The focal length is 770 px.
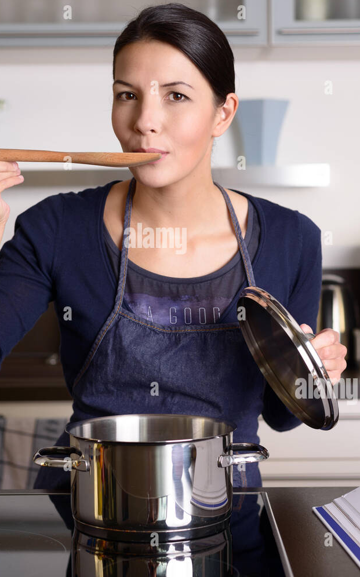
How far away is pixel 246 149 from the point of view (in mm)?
2666

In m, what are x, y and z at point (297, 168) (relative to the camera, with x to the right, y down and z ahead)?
(0.40, -0.40, 2.59)

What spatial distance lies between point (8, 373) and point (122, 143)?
1.39 metres

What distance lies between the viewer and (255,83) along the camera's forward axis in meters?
2.80

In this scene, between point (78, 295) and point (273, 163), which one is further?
point (273, 163)

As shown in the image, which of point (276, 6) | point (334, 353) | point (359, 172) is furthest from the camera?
point (359, 172)

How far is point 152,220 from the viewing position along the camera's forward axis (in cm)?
140

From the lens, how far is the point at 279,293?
139cm

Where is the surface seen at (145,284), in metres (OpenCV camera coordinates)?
(-0.06, -0.01, 1.36)

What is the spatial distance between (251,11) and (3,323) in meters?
1.60

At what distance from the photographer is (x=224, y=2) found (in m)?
2.48

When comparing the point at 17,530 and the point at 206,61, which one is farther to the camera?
the point at 206,61

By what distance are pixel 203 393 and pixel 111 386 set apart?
16 centimetres

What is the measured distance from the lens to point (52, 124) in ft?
9.22

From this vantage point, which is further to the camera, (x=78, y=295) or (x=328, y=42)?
(x=328, y=42)

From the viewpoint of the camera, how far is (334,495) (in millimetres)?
1096

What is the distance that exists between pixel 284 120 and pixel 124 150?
1648 millimetres

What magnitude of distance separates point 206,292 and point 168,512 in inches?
23.1

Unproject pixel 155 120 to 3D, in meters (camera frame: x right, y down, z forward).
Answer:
(-0.04, -0.27, 1.23)

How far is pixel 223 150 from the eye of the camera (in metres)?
2.78

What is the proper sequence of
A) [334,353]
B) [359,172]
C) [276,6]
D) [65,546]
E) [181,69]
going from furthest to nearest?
1. [359,172]
2. [276,6]
3. [181,69]
4. [334,353]
5. [65,546]

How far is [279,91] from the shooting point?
2812 mm

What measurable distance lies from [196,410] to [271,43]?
155 cm
